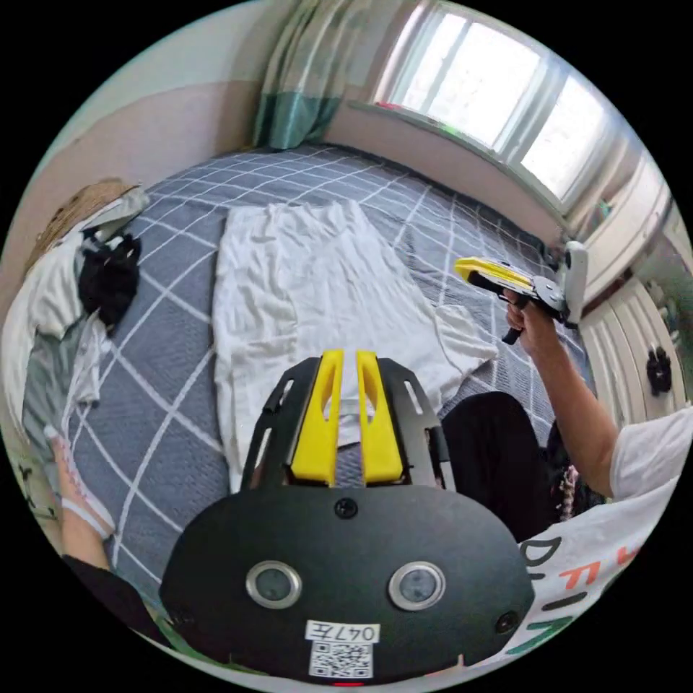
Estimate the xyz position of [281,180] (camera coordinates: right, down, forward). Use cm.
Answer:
(-29.4, -74.4, 65.7)

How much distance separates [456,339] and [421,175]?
1354 mm

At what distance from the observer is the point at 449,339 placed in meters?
0.460

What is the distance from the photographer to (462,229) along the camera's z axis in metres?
0.818

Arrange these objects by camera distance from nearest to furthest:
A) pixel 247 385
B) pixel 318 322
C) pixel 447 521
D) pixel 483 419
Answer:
pixel 447 521 < pixel 483 419 < pixel 247 385 < pixel 318 322

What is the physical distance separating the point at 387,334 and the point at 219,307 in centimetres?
34.9

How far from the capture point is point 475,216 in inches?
39.68

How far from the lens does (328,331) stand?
0.395m

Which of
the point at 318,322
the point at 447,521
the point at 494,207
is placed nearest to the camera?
the point at 447,521

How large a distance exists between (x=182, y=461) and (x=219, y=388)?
5.70 inches

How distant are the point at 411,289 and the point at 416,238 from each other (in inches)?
11.40

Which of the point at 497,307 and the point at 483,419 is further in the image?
the point at 497,307

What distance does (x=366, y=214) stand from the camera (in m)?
0.632

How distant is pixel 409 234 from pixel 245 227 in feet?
1.787

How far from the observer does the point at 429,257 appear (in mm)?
612

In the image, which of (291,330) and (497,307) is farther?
(497,307)

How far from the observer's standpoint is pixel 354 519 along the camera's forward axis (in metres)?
0.043

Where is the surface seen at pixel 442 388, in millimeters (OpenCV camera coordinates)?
(194, 73, 395)

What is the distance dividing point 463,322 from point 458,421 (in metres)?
0.337

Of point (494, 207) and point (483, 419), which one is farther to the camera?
point (494, 207)

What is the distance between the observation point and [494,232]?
97.9 cm

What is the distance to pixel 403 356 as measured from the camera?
0.416 m

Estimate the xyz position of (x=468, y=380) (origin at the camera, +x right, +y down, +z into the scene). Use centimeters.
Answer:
(28.4, 6.5, 43.1)
